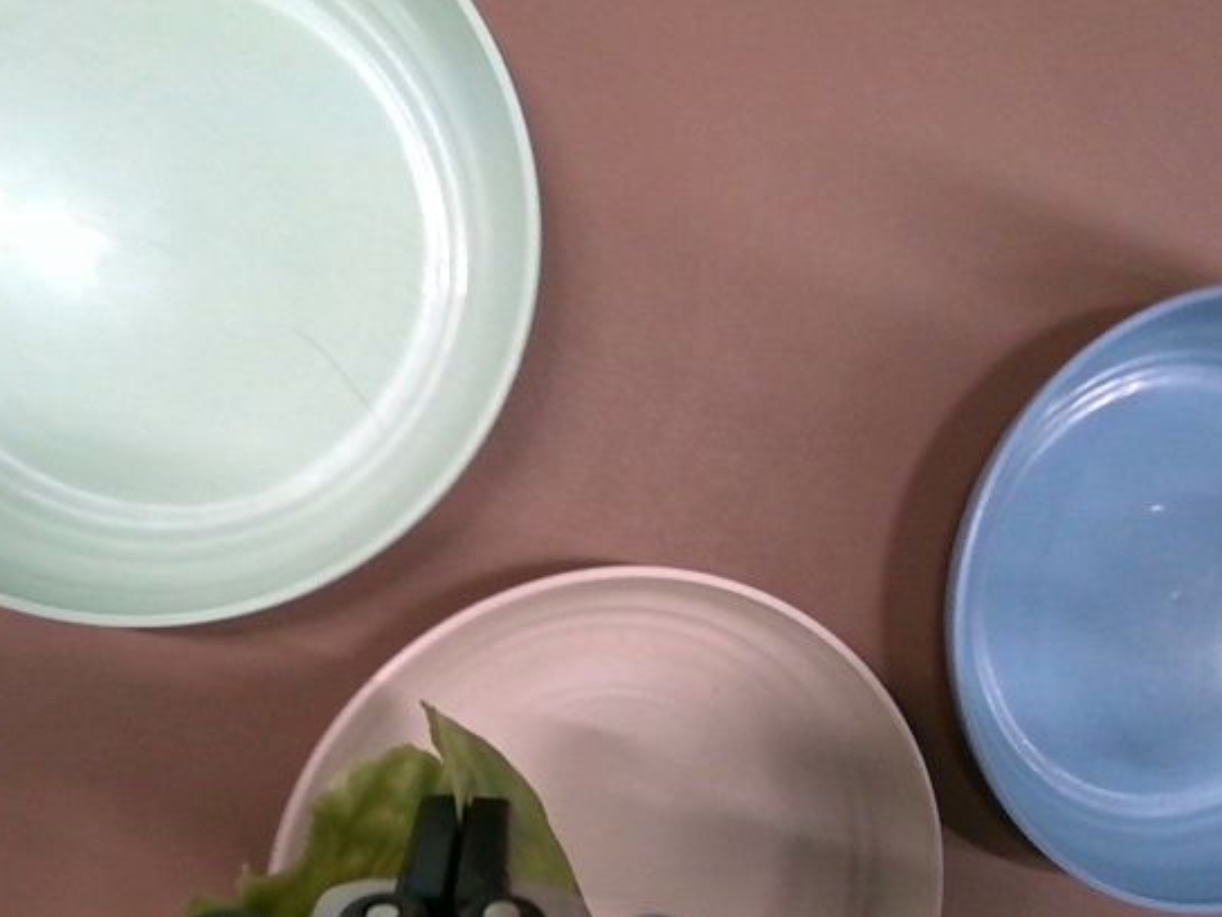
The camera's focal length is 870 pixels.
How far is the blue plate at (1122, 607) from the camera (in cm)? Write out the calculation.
Real size ~ 16.2 cm
Edge pixels: (1087, 347), (1087, 884)
Size in the image = 884 - 347 = 537 px
Depth = focal length * real size / size in the image = 870 * 16.2 / 537 = 26.2 cm
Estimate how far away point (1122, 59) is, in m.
0.271
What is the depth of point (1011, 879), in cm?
29.2
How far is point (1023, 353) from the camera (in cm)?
27.5
